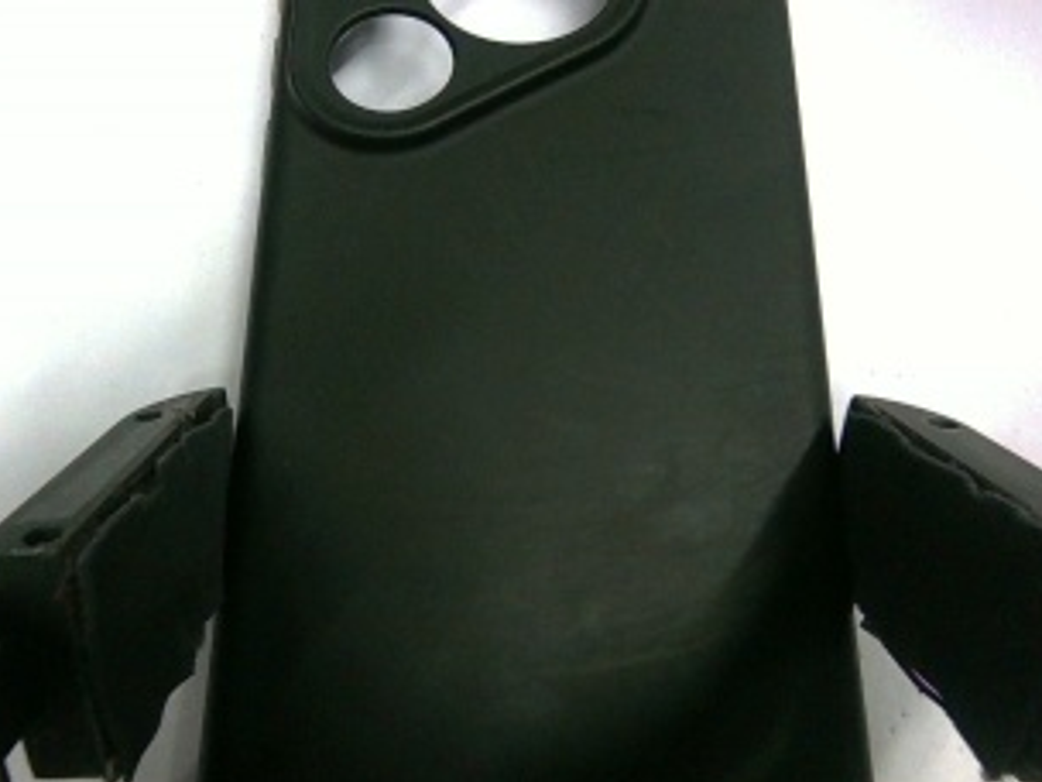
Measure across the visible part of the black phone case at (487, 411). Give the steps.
Physical span: about 6.9 cm
Opposite edges: (241, 411), (827, 411)
Span in the image = 827 - 241 = 586 px
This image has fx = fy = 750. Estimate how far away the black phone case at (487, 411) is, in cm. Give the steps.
Distance = focal length * physical span / span in the image = 750 * 6.9 / 586 = 8.8 cm
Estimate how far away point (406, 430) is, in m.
0.09
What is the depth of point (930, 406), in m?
0.10
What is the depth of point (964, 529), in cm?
6.8
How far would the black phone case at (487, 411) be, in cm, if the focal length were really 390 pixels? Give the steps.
Distance = focal length * physical span / span in the image = 390 * 6.9 / 586 = 4.6 cm
